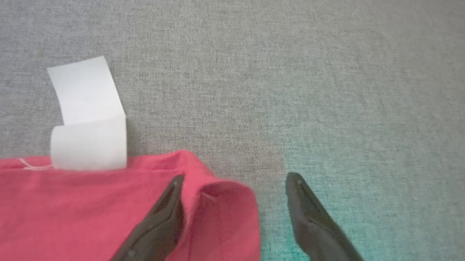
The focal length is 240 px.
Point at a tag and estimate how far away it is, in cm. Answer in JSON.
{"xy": [89, 128], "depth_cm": 10.0}
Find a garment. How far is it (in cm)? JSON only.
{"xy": [18, 221], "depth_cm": 8.7}
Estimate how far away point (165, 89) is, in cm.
11.8
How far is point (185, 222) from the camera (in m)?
0.086
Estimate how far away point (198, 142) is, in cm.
11.2
